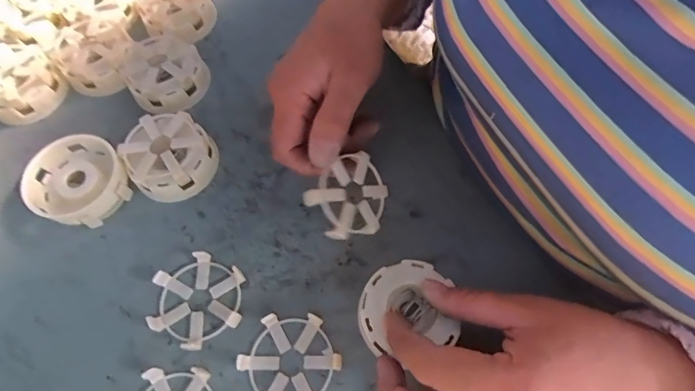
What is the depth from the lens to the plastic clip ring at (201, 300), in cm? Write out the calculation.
Edges: (145, 317), (242, 317)
True size across the line of sight ≈ 6.7 cm
Size in pixels = 242 − 145 = 97 px
Focal length ≈ 420 px
Distance = focal length × true size ÷ size in pixels = 420 × 6.7 ÷ 97 = 29.0 cm
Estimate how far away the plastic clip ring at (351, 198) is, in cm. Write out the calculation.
Edges: (332, 164), (378, 230)
True size across the line of sight ≈ 5.7 cm
Size in pixels = √((378 − 332)² + (230 − 164)²) = 80 px
Distance = focal length × true size ÷ size in pixels = 420 × 5.7 ÷ 80 = 29.9 cm
